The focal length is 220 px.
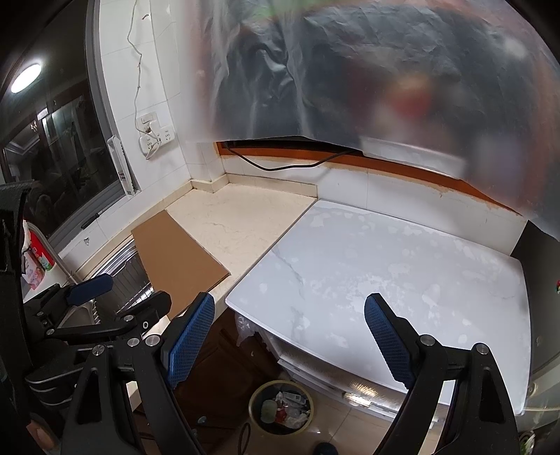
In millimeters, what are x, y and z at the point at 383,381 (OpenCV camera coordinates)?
(170, 245, 285)

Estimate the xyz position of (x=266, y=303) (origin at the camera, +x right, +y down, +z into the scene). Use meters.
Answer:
(-0.041, 0.140, 0.456)

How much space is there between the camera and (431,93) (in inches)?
12.58

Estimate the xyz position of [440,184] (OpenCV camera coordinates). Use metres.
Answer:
(0.423, -0.149, 0.466)

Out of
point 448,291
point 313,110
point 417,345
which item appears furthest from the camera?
point 313,110

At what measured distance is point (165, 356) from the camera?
67 mm

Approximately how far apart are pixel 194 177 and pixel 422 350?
44.09 inches

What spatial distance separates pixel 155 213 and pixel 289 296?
80.0 cm

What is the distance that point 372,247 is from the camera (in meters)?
0.52

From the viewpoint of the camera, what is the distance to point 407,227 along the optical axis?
55.1 cm

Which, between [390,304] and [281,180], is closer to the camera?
[390,304]

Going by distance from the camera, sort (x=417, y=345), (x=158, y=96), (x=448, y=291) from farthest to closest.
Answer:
(x=158, y=96) → (x=448, y=291) → (x=417, y=345)

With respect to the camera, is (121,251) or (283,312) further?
(121,251)

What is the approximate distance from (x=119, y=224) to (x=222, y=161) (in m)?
0.57

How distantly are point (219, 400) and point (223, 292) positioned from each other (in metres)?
0.51

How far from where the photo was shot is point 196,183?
0.98 meters

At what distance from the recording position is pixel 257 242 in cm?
61.3

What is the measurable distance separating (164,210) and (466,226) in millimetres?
1178

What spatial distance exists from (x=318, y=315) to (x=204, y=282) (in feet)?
0.98

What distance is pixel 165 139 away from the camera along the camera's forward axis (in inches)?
31.95

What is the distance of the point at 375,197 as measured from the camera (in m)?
0.62

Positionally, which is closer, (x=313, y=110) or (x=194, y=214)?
(x=313, y=110)

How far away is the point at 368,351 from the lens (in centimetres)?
33.6
